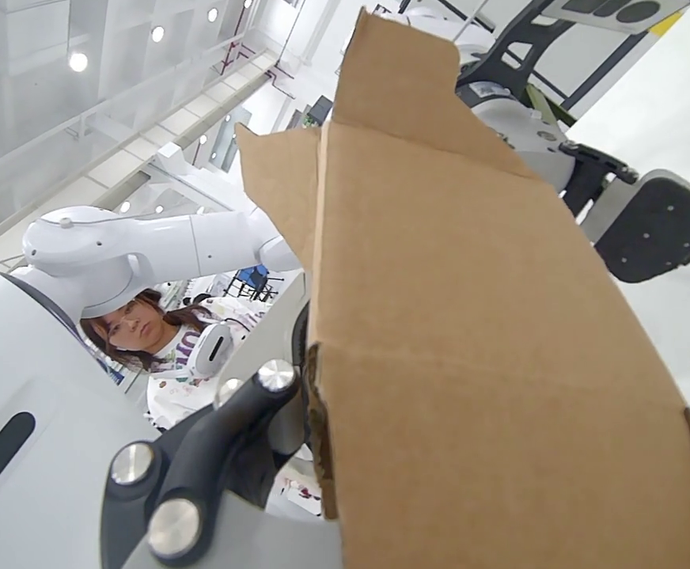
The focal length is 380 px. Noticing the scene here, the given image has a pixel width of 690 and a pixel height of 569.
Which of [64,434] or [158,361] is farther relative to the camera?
[158,361]

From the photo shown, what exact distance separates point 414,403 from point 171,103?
677.9 centimetres

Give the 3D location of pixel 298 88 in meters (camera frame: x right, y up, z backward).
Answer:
(-0.710, 3.128, -5.778)

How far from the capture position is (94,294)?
46.8 cm

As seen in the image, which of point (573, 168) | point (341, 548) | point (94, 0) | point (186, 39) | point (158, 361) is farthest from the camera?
point (186, 39)

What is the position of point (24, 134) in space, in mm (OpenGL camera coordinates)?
(-3618, 1696, -3984)

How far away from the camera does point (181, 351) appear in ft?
3.372

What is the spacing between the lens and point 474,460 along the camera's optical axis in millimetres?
64

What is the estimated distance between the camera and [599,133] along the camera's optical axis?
42.7 cm

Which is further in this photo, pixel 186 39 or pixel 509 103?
pixel 186 39

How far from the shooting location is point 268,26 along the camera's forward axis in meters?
5.695

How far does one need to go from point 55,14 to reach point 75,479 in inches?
209.49

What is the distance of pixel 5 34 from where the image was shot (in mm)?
3313

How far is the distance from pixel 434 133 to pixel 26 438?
0.394 metres

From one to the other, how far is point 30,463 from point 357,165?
0.383 m

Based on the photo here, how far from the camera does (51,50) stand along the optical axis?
12.472ft

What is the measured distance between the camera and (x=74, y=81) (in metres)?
4.185

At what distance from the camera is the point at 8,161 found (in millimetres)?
3885

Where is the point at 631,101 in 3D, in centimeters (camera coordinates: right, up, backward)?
(32.0, 20.4, -39.5)

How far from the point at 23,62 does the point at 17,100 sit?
0.410 m

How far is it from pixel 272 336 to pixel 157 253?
0.458 m

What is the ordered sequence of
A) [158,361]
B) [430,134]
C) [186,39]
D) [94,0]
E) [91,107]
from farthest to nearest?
[186,39] → [91,107] → [94,0] → [158,361] → [430,134]

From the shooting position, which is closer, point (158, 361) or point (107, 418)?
point (107, 418)
